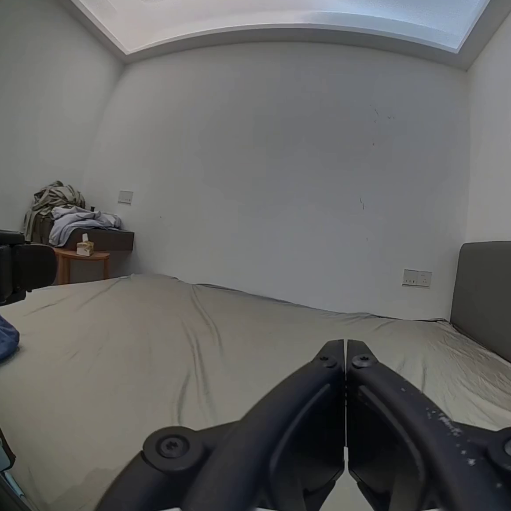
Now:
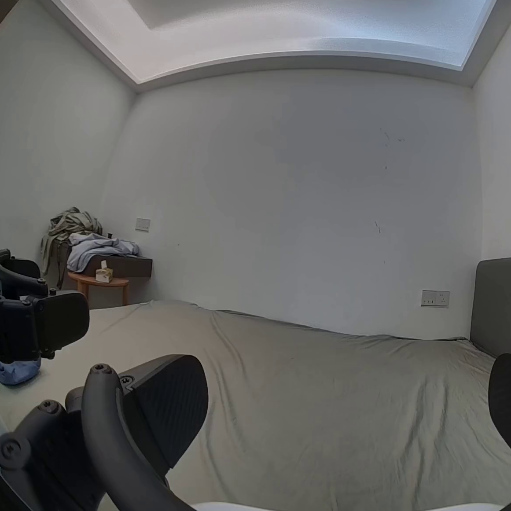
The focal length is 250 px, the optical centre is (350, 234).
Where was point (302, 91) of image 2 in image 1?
[292, 64]
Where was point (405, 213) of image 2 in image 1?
[390, 191]
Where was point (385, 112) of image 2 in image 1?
[376, 89]
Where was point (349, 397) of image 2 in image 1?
hidden
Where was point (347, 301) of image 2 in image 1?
[329, 277]
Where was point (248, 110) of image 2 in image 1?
[237, 82]
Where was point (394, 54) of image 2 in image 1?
[389, 32]
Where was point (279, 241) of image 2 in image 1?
[262, 215]
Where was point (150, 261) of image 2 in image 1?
[131, 234]
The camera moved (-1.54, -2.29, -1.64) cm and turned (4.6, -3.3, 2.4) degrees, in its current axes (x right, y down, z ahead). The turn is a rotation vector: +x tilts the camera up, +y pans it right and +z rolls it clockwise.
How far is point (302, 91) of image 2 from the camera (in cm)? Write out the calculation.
Same point in image 1: (292, 64)
Lens distortion: too large to triangulate
Estimated depth ≈ 165.5 cm
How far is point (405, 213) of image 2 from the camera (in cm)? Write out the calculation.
Same point in image 1: (390, 191)
Lens distortion: small
Corrected for the turn = (390, 191) rotated by (-4.6, 3.3, -2.4) degrees = (403, 209)
Parallax in y = 209 − 213 = -4 px, too small to triangulate
Estimated depth ≈ 151.0 cm
